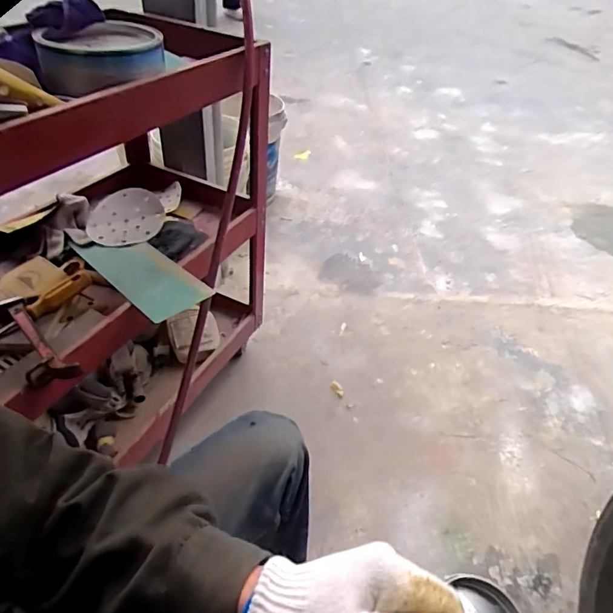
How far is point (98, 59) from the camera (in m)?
0.552
